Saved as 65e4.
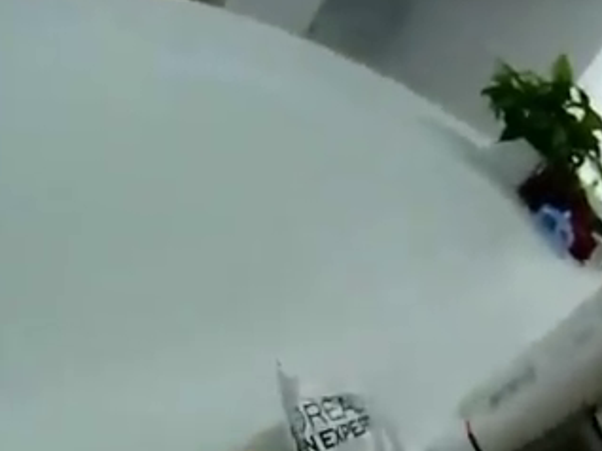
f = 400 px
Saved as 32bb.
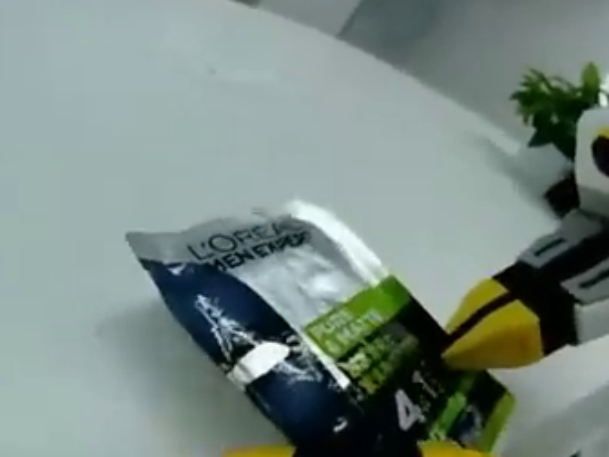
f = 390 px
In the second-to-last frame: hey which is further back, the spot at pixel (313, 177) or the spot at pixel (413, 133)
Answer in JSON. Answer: {"estimate": "spot at pixel (413, 133)"}
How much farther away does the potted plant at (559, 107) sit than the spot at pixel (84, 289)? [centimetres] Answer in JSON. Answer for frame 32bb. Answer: {"estimate_cm": 62.3}
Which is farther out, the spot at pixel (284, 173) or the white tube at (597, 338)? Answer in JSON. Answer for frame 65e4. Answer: {"estimate": "spot at pixel (284, 173)"}
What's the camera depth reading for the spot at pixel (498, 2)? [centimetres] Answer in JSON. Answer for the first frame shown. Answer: {"estimate_cm": 220.8}
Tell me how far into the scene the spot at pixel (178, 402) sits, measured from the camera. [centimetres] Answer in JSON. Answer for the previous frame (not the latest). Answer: {"estimate_cm": 13.6}
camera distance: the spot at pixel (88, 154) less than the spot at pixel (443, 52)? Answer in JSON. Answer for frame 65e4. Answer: {"estimate": true}
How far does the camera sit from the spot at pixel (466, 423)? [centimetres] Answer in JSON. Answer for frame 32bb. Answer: {"estimate_cm": 14.5}
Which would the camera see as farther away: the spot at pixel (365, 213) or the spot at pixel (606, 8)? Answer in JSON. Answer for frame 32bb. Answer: {"estimate": "spot at pixel (606, 8)"}
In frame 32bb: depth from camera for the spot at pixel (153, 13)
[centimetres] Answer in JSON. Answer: {"estimate_cm": 48.0}
